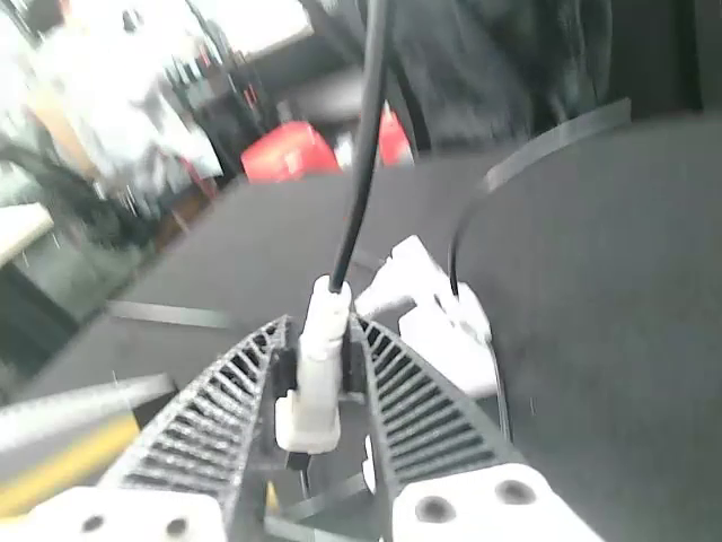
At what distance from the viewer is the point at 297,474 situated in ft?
1.035

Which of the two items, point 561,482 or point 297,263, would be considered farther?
point 297,263

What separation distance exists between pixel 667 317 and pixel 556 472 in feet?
0.341

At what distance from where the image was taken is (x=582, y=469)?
0.235 meters

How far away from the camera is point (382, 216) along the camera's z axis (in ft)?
1.674

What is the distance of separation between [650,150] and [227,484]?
40.3cm

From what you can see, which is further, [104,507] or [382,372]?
[382,372]

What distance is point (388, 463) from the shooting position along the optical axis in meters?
0.086

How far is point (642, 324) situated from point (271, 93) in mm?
2071

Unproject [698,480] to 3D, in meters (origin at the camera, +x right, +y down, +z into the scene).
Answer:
(0.141, 0.088, 0.209)

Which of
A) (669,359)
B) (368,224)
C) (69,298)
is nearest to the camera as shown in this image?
(669,359)

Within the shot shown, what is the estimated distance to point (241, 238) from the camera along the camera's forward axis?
2.139 feet

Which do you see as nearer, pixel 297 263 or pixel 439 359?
pixel 439 359

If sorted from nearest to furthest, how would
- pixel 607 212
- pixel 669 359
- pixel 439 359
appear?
1. pixel 669 359
2. pixel 439 359
3. pixel 607 212

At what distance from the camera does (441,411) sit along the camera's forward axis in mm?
98

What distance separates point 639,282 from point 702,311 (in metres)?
0.039

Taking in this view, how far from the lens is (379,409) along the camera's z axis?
98mm

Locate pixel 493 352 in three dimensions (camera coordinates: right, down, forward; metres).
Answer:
(0.082, 0.052, 0.302)

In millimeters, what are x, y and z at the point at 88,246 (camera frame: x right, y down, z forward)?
(-1073, -69, 2078)

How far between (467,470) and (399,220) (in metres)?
0.410

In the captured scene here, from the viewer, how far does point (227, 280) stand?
580 millimetres

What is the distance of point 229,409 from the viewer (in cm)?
9.6

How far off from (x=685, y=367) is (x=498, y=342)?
0.098m
